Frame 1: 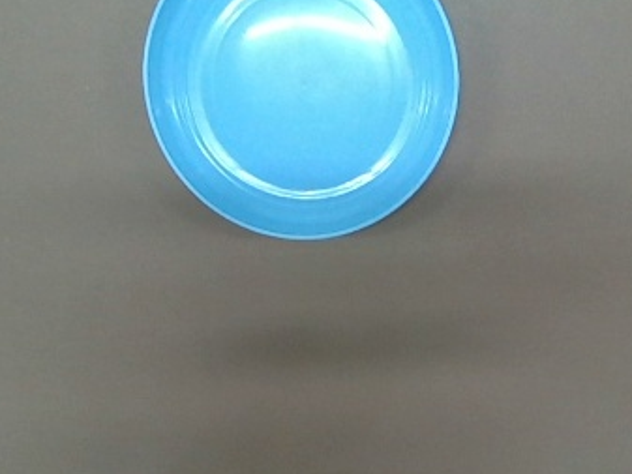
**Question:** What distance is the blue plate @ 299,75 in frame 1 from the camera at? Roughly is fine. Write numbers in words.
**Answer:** four hundred eighty-six millimetres

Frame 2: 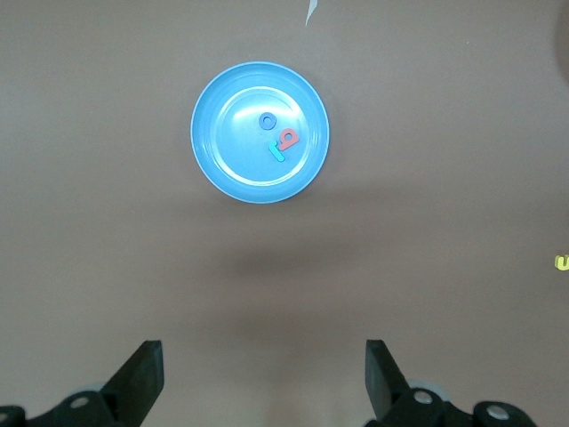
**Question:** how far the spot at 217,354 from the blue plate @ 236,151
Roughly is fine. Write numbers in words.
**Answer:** three hundred fifty-six millimetres

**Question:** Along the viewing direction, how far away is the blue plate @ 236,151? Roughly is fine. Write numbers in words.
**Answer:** five hundred eighteen millimetres

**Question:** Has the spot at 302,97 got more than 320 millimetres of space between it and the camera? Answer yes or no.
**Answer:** yes

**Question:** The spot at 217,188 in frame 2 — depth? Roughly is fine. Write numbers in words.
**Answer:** five hundred sixteen millimetres

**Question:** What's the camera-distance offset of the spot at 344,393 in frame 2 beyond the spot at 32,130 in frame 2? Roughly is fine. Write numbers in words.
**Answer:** one hundred fourteen millimetres

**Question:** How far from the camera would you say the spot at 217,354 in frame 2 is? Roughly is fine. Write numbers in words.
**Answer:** six hundred seven millimetres

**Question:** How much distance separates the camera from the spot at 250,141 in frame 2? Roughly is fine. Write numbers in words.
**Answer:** five hundred fifteen millimetres

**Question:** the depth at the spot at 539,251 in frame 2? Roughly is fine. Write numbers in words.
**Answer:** five hundred sixty millimetres

